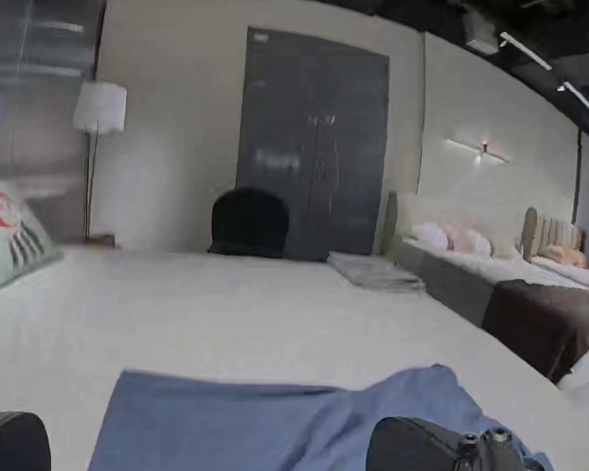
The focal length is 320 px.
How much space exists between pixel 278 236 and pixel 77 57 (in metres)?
2.15

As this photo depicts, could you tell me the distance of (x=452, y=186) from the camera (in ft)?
10.90

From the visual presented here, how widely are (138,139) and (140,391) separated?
2.56 m

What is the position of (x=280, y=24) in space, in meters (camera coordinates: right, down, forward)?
(-0.009, -1.992, 2.622)

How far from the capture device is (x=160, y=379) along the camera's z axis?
437 mm

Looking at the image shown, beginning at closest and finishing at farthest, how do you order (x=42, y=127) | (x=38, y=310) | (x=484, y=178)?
(x=38, y=310) < (x=42, y=127) < (x=484, y=178)

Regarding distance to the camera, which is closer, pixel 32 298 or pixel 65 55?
pixel 32 298

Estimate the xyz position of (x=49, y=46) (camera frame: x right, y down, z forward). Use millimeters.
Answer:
(-1507, -1360, 1444)

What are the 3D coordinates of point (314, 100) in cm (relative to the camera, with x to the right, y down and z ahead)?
(23.1, -125.0, 283.1)

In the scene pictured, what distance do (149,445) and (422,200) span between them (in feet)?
10.49

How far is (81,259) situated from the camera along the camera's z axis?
970 mm

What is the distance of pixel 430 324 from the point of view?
88.2 cm

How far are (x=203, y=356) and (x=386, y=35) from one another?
138.64 inches

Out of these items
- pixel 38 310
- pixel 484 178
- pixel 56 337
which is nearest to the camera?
pixel 56 337

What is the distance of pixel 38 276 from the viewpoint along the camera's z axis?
2.410 ft

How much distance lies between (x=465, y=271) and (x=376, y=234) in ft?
4.07

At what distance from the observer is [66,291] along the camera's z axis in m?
0.68

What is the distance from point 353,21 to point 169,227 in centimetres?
274.7

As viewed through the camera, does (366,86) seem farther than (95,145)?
Yes

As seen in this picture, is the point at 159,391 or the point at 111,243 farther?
the point at 111,243

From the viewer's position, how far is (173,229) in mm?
2645

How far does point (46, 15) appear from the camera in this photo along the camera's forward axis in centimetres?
129.9

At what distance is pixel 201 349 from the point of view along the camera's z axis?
55.8cm
